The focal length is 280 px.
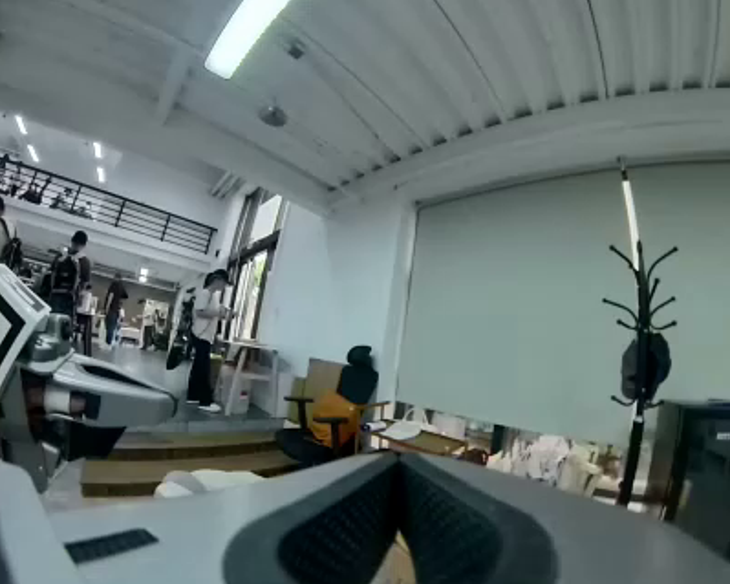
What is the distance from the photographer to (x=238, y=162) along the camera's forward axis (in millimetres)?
2626

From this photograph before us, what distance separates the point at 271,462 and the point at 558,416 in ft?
7.65

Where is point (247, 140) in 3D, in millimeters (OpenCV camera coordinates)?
(-1207, -1534, 2594)

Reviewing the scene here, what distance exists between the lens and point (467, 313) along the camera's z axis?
2.00 m

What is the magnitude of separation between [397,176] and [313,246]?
1442 mm

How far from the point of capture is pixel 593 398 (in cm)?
123.1

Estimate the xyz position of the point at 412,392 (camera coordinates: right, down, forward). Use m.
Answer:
(0.384, 0.836, 2.168)

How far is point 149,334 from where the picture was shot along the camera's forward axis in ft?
20.60

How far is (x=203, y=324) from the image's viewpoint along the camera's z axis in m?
2.90

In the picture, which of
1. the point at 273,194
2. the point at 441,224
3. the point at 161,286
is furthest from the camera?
the point at 161,286

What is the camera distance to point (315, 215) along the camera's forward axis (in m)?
3.69

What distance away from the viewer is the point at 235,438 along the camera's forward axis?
2343mm

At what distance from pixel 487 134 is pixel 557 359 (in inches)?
69.84

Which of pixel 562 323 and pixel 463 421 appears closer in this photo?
pixel 562 323

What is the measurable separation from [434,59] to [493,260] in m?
1.48

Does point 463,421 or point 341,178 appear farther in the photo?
point 341,178

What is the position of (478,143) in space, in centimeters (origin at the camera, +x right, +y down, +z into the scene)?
(86.6, -120.1, 195.8)

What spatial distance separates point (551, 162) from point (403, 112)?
47.57 inches

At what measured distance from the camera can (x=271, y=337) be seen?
12.289ft

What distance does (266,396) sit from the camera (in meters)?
3.03

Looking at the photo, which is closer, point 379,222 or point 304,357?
point 379,222

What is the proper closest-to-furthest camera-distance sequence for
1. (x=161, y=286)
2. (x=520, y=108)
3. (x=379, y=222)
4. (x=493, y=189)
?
(x=520, y=108) < (x=493, y=189) < (x=379, y=222) < (x=161, y=286)

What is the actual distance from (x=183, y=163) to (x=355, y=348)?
25.830ft
